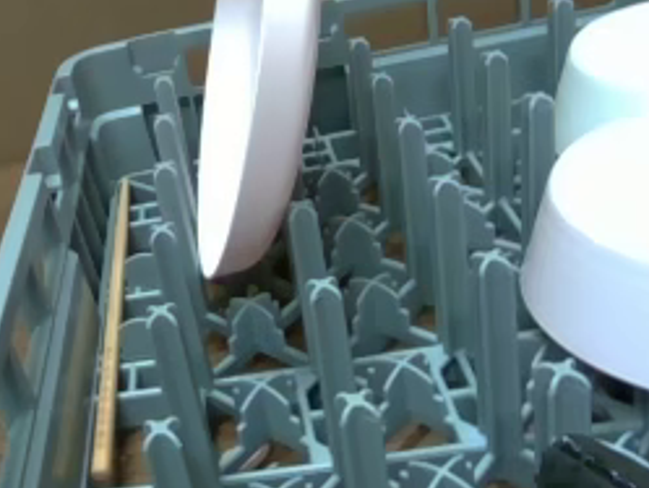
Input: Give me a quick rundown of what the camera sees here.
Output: A grey-green rack with rows of upright prongs fills most of the view. A white dish stands on edge between the prongs, and two white rounded pieces, likely bowls, sit on the right. A thin, light brown stick lies along the left side.
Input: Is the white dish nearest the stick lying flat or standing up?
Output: Standing on edge
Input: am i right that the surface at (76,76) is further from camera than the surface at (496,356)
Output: Yes
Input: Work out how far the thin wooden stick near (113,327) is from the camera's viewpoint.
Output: 0.384 m
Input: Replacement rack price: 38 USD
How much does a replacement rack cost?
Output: 38 USD
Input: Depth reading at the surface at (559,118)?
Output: 0.420 m
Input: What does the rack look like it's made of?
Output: Molded plastic
